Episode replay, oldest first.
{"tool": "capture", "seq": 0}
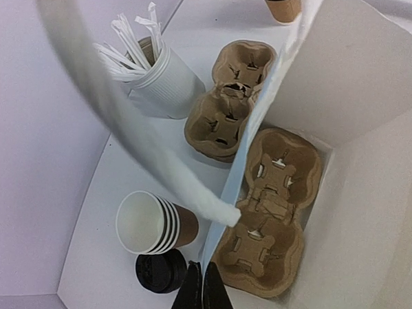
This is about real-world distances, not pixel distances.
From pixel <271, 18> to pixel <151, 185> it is 45.8 cm.
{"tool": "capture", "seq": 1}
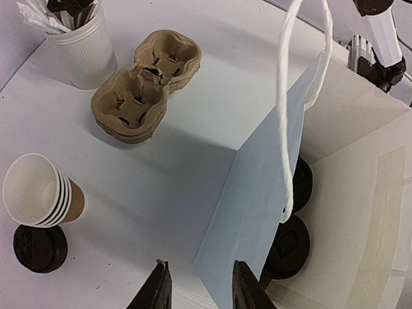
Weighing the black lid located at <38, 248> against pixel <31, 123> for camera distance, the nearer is the black lid located at <38, 248>.
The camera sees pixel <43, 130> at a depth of 37.0 cm.
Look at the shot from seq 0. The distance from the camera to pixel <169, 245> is 30.7 cm.
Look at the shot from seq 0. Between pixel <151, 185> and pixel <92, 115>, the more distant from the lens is pixel <92, 115>.
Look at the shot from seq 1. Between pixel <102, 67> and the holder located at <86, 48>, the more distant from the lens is pixel <102, 67>.
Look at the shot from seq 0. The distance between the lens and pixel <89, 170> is 58.2 cm.
